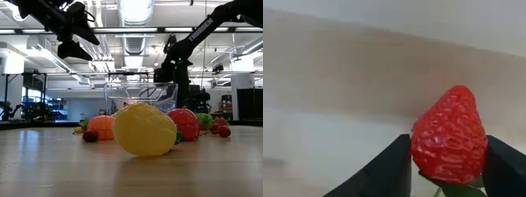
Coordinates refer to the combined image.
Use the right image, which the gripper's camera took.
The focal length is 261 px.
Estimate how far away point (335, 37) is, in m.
0.108
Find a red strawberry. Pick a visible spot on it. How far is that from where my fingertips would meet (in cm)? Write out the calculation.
Where the fingertips would meet: at (453, 146), depth ≈ 10.9 cm
Red strawberry: at (449, 145), depth ≈ 9.1 cm
Forward = object depth − fingertip depth = 9.1 − 10.9 = -1.8 cm
Right of the fingertips ≈ -0.3 cm
Down from the fingertips ≈ -0.3 cm
Total distance = √(forward² + right² + down²) = √((-1.8)² + (-0.3)² + (-0.3)²) = 1.8 cm
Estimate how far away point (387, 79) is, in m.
0.117
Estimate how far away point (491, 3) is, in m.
0.105
